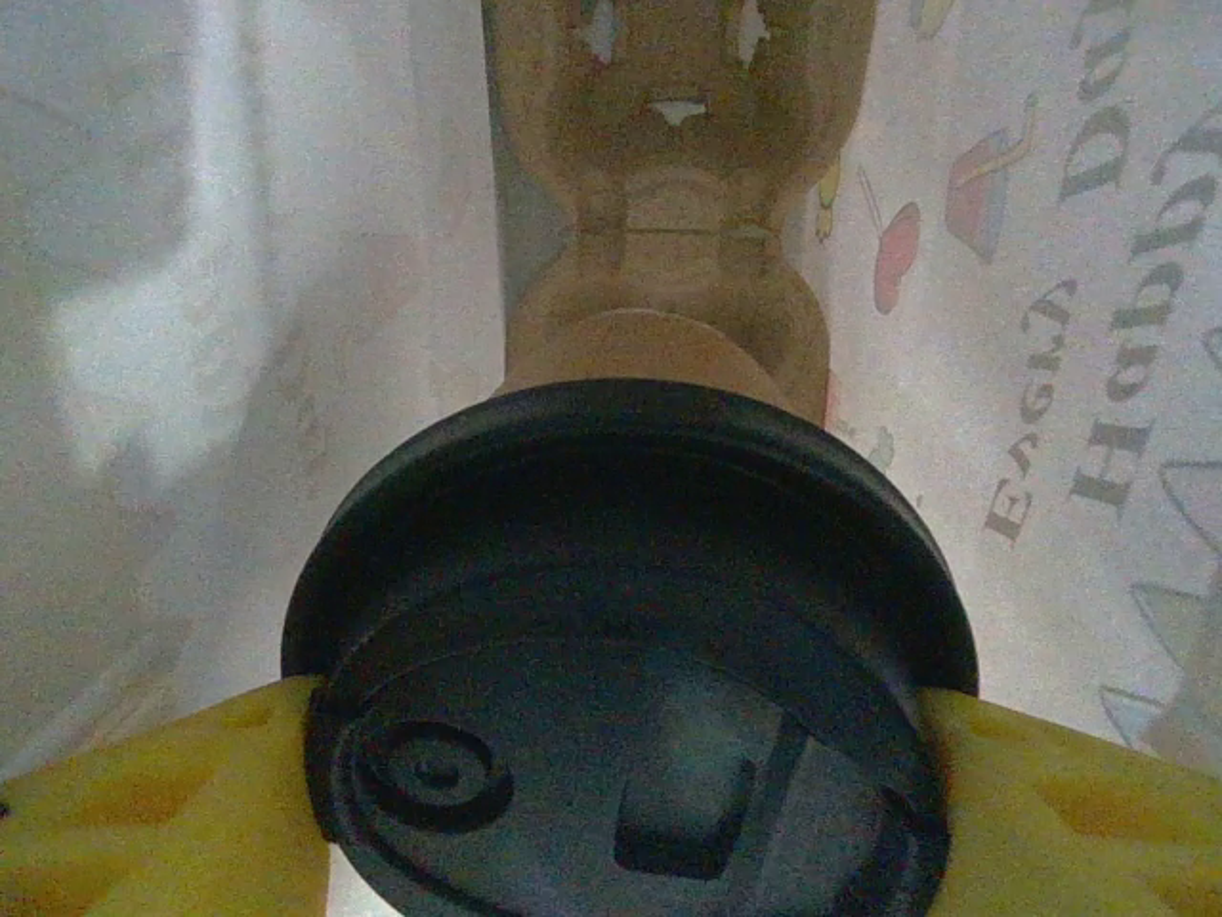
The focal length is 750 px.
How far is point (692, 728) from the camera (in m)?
0.074
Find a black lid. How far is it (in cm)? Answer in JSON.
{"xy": [625, 629], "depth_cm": 6.8}
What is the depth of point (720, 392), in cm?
8.3
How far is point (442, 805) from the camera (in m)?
0.084
